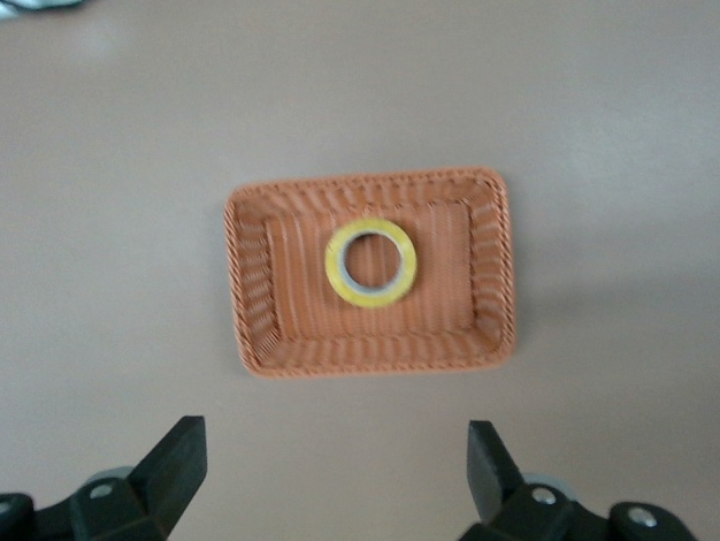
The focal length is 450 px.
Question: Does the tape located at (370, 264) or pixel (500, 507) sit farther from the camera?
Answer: the tape located at (370, 264)

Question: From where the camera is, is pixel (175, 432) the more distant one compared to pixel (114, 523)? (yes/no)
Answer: yes

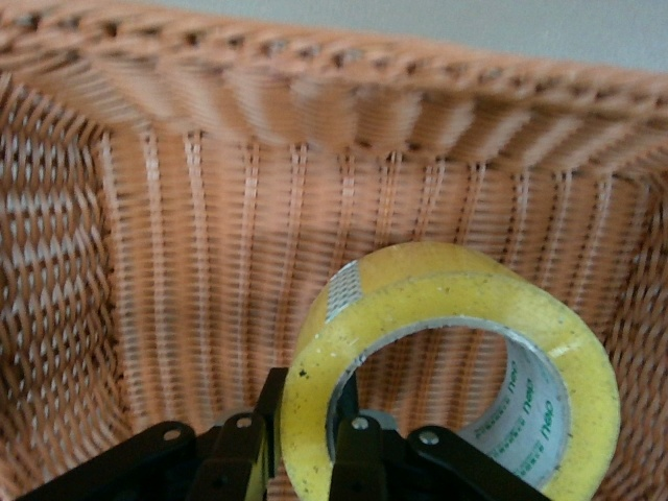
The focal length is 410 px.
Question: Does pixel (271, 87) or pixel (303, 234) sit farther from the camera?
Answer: pixel (303, 234)

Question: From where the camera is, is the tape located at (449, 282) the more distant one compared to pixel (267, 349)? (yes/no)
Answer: no

